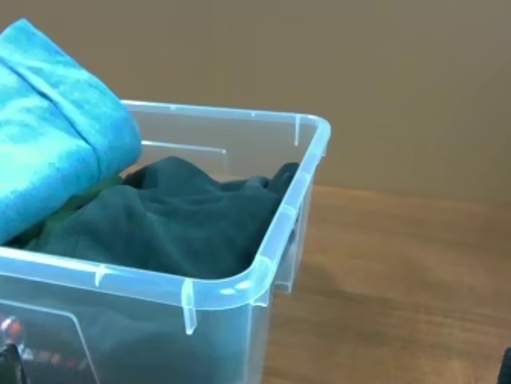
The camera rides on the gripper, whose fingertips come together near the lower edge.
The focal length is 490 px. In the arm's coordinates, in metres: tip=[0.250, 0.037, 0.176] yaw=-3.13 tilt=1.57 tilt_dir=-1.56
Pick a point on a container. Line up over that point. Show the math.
Container: at (149, 368)
Where the gripper would land: below the image
Gap right in the image ≈ -0.062 m
Gap up in the image ≈ 0.117 m
Image right, in the arm's axes = (cos(yaw), sin(yaw)) = (cos(-3.13), sin(-3.13)) = (-1.000, -0.012)
Image up, in the arm's axes = (-sin(yaw), cos(yaw)) = (0.012, -1.000)
Move = gap right × image right + gap up × image up = -0.062 × (-1.000, -0.012) + 0.117 × (0.012, -1.000) = (0.063, -0.116) m
Target = tip + move = (0.250, 0.037) + (0.063, -0.116) = (0.313, -0.079) m
Distance to move = √(0.063² + (-0.116)²) = 0.132 m
Already lined up (within 0.02 m)? 0.132 ≥ 0.02, so no
